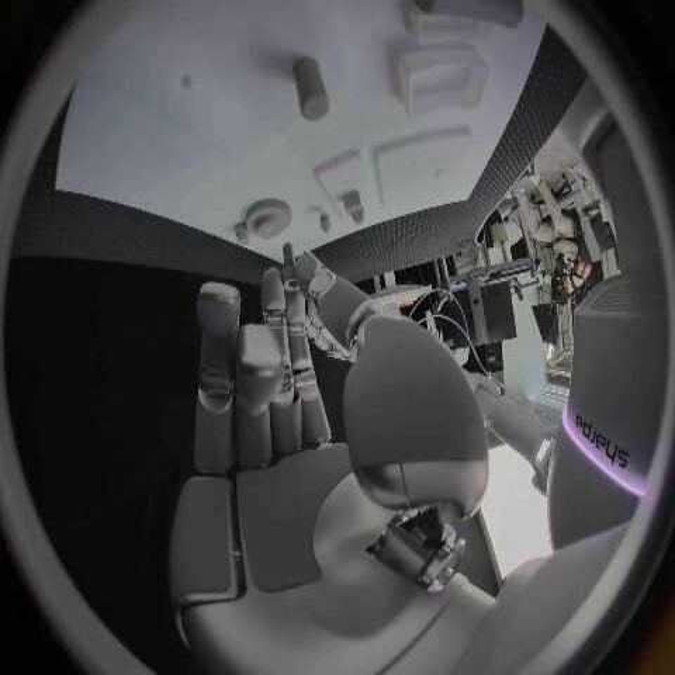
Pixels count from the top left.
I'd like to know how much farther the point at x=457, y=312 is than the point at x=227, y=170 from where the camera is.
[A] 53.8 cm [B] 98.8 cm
[B] 98.8 cm
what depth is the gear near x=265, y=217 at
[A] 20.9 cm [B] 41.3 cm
[A] 20.9 cm
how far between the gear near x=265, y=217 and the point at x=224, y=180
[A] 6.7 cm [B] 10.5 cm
[A] 6.7 cm
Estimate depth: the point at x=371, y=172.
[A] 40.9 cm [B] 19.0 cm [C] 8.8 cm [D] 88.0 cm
[B] 19.0 cm
